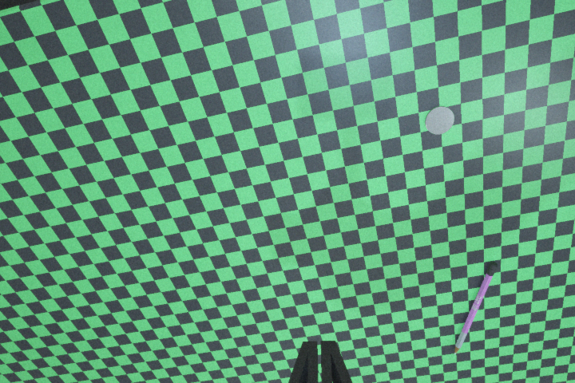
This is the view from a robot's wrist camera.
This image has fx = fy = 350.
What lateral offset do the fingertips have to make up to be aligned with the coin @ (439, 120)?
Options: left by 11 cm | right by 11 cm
right by 11 cm
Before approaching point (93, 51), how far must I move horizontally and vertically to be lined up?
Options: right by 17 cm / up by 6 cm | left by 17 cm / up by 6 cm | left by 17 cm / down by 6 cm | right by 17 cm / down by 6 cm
left by 17 cm / up by 6 cm
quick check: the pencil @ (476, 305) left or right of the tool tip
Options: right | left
right
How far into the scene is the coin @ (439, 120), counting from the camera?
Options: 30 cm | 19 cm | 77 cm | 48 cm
30 cm
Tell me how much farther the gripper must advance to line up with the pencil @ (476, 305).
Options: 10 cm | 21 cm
21 cm
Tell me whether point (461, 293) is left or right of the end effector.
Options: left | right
right
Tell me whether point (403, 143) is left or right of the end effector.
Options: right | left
right
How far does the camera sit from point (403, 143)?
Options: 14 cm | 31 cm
31 cm
